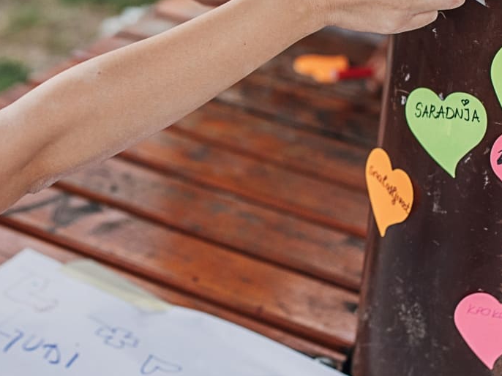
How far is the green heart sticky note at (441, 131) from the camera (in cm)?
100.2
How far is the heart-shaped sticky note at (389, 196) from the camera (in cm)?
108.5
